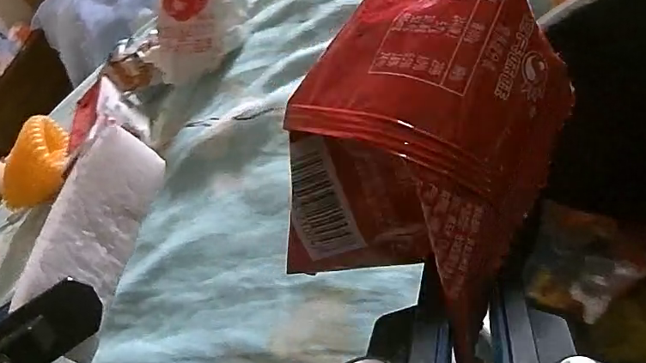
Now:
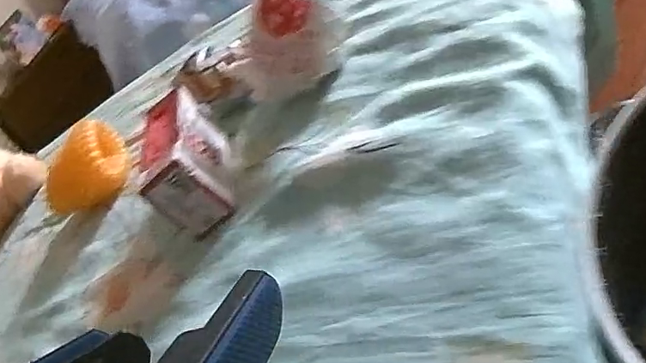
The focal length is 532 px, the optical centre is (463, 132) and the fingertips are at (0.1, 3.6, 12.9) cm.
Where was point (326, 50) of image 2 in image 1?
[225, 28]
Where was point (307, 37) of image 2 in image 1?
[207, 18]
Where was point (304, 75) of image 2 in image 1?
[207, 54]
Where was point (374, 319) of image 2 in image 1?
[238, 273]
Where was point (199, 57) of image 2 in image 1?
[122, 47]
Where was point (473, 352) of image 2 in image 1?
[310, 298]
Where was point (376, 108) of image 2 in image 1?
[265, 78]
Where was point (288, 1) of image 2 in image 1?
out of view
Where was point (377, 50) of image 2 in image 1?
[275, 24]
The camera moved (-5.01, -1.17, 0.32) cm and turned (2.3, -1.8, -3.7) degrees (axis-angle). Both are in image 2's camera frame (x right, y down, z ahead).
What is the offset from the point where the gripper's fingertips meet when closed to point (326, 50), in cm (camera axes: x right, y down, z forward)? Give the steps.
In image 1: (225, 28)
Lens distortion: too large to triangulate
Depth ≈ 29.6 cm
Right of the camera ≈ -7.9 cm
Down from the camera ≈ -4.7 cm
Offset = (right, down, depth) - fingertips = (-7.9, -4.7, 29.6) - (0.1, 3.6, 12.9) = (-8.0, -8.3, 16.7) cm
Between the fingers? no
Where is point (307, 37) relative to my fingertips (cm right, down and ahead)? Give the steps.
In image 1: (207, 18)
Lens distortion: too large to triangulate
Depth ≈ 28.7 cm
Right of the camera ≈ -8.8 cm
Down from the camera ≈ -5.4 cm
Offset = (right, down, depth) - fingertips = (-8.8, -5.4, 28.7) - (0.1, 3.6, 12.9) = (-8.9, -9.0, 15.8) cm
Between the fingers? no
